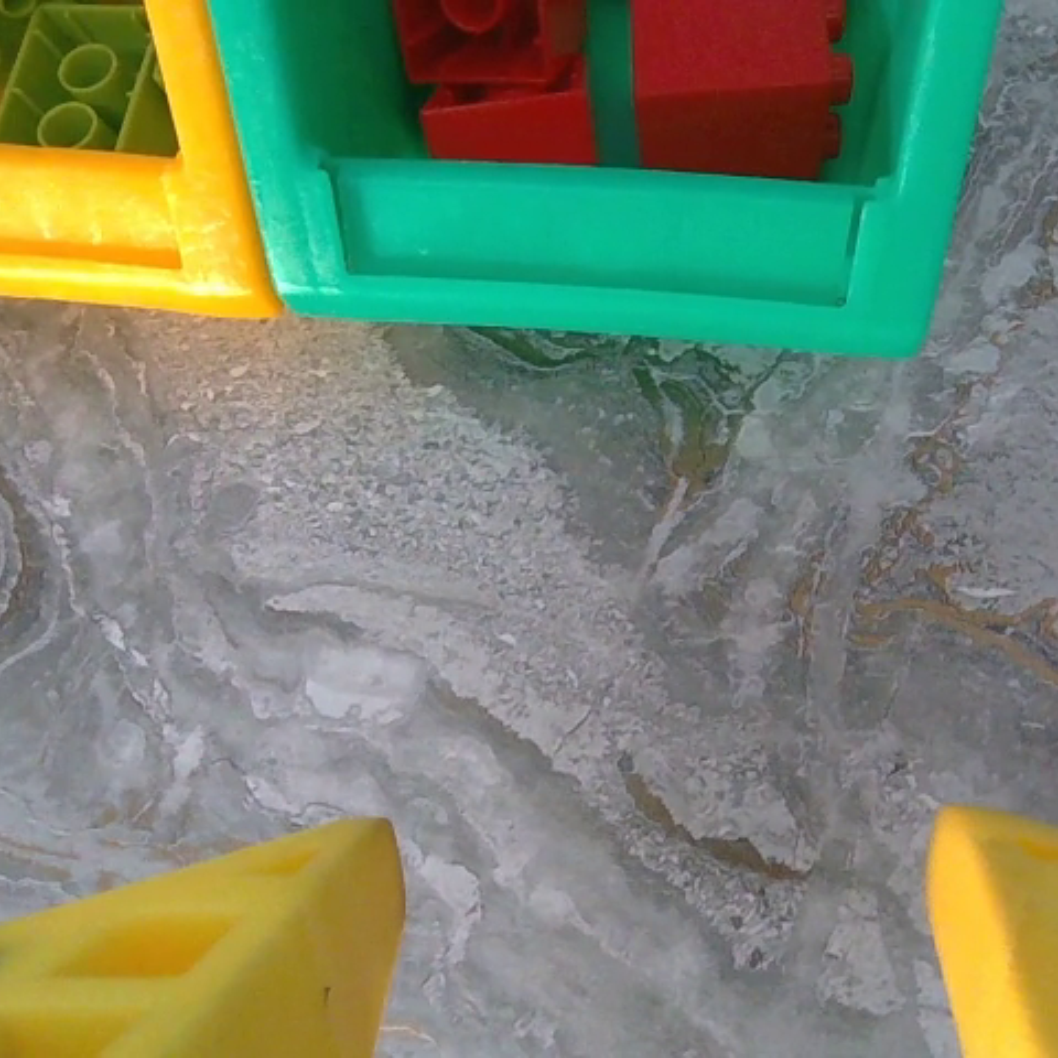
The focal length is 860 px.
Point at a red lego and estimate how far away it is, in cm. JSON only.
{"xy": [472, 122], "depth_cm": 16.7}
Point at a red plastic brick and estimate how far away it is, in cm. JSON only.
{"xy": [459, 42], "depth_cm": 18.5}
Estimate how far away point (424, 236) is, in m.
0.15
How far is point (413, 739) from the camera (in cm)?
16.9
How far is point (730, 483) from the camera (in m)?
0.18
